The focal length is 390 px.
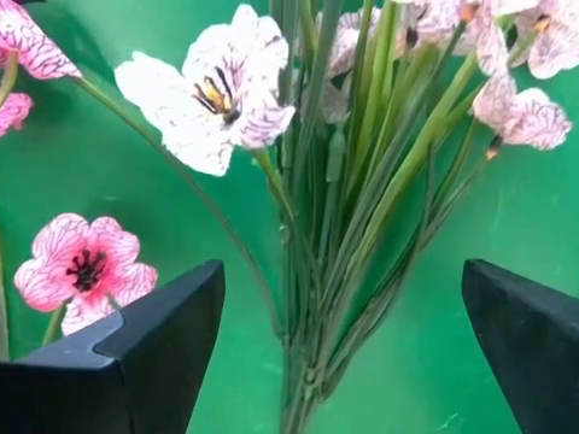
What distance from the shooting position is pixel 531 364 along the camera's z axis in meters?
0.08

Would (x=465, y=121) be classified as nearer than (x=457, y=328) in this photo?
Yes

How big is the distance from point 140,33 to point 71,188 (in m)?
0.06

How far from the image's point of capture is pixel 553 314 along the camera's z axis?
71 mm

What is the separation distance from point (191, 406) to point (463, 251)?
10.5cm

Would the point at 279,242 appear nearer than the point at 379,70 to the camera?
No

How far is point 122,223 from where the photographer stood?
142mm

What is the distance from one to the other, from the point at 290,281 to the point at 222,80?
0.09m

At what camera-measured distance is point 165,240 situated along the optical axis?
144 millimetres

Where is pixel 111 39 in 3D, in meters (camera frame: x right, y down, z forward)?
(-0.055, -0.055, 0.125)

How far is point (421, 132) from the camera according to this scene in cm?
12.3

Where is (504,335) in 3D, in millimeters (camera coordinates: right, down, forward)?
(49, 27, 86)

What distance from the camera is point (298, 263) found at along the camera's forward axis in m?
0.14

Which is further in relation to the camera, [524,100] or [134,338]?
[524,100]

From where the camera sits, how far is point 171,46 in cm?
12.4

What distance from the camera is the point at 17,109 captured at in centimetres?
10.9

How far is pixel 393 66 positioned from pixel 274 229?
0.07 metres

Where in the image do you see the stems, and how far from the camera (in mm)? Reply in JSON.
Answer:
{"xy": [331, 241], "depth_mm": 131}
